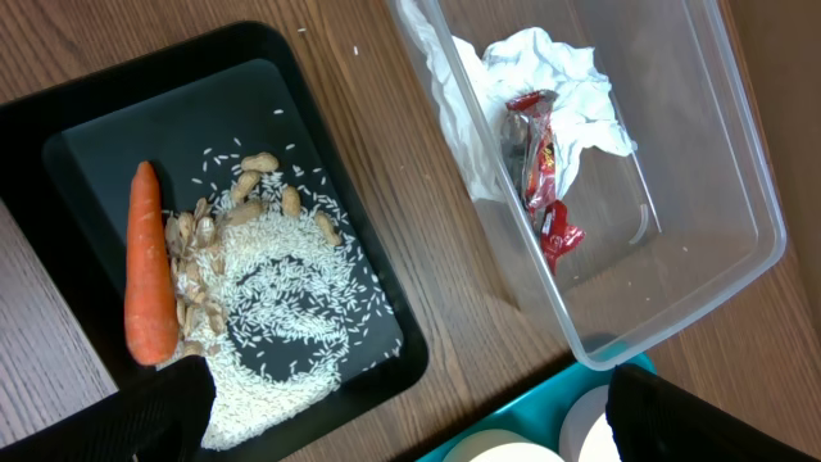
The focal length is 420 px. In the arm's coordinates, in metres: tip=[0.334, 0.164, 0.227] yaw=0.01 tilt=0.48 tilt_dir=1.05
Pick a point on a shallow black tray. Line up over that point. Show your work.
Shallow black tray: pixel (78, 249)
Going straight down, the gripper lands at: (332, 262)
Gap right in the image ~ -0.168 m
Gap up in the image ~ 0.012 m
Image right, in the arm's axes = (cos(yaw), sin(yaw)) = (cos(0.01), sin(0.01)) = (1.000, 0.010)
Image up, in the arm's axes = (-sin(yaw), cos(yaw)) = (-0.010, 1.000)
Move = gap right * image right + gap up * image up = -0.168 * (1.000, 0.010) + 0.012 * (-0.010, 1.000) = (-0.168, 0.010) m
New position = tip + move = (0.334, 0.164) + (-0.168, 0.010) = (0.166, 0.174) m
Distance to move = sqrt((-0.168)**2 + 0.010**2) = 0.168 m
Lined up to begin with (within 0.02 m)? 0.168 >= 0.02, so no
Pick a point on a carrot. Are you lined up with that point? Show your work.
Carrot: pixel (152, 327)
Going straight down, the gripper lands at: (332, 262)
Gap right in the image ~ -0.118 m
Gap up in the image ~ -0.038 m
Image right, in the arm's axes = (cos(yaw), sin(yaw)) = (cos(0.01), sin(0.01)) = (1.000, 0.010)
Image up, in the arm's axes = (-sin(yaw), cos(yaw)) = (-0.010, 1.000)
Move = gap right * image right + gap up * image up = -0.118 * (1.000, 0.010) + (-0.038) * (-0.010, 1.000) = (-0.118, -0.039) m
New position = tip + move = (0.334, 0.164) + (-0.118, -0.039) = (0.216, 0.125) m
Distance to move = sqrt((-0.118)**2 + (-0.039)**2) = 0.124 m
Lined up (within 0.02 m)? 0.124 >= 0.02, so no
